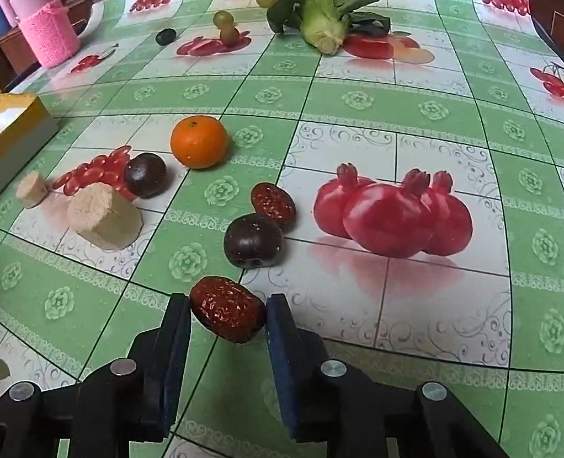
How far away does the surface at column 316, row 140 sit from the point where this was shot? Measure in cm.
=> About 21.2 centimetres.
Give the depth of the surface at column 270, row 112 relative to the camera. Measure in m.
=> About 0.235 metres.
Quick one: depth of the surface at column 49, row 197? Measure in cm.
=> About 21.3 centimetres.
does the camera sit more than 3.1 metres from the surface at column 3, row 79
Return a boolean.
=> False
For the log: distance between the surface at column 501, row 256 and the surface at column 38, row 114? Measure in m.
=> About 0.369 metres.
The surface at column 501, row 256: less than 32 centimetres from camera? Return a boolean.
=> True
